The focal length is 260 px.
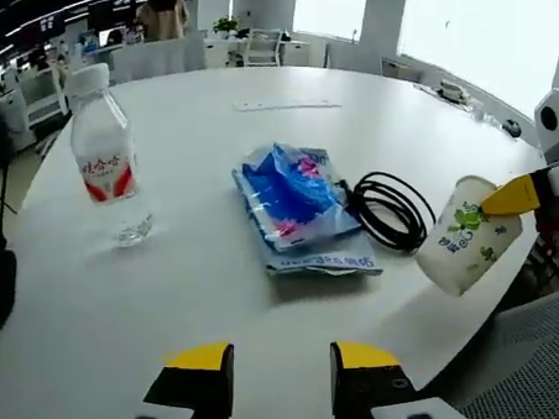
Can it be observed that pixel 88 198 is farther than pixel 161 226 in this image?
Yes

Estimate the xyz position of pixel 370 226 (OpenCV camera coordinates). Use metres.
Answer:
(0.102, 0.018, 0.281)

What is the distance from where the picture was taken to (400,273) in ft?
0.796

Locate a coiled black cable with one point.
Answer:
(391, 208)

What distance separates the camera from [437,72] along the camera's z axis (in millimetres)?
2091

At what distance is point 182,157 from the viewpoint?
0.375 meters

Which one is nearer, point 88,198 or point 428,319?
point 428,319

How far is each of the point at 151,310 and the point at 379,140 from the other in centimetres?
50.4

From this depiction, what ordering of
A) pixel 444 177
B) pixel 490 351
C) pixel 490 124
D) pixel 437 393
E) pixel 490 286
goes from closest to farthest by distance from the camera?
1. pixel 437 393
2. pixel 490 351
3. pixel 490 286
4. pixel 444 177
5. pixel 490 124

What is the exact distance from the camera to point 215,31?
10.007 ft

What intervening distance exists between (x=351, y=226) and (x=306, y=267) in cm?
7.9

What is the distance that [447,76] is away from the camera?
200.7 cm

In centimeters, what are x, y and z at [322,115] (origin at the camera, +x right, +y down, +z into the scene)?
(9.9, -22.1, 58.0)

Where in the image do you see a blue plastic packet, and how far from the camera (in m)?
[291, 192], 0.274 m

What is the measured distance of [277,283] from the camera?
0.223 metres

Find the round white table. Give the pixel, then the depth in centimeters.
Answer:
(213, 294), 20.7 centimeters

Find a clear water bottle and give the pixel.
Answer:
(106, 158)

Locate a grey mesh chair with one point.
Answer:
(547, 368)

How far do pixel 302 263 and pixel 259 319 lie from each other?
0.058m

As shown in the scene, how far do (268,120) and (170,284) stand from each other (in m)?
0.404

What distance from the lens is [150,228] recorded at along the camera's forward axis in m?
0.254

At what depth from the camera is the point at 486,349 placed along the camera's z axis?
6.70 inches
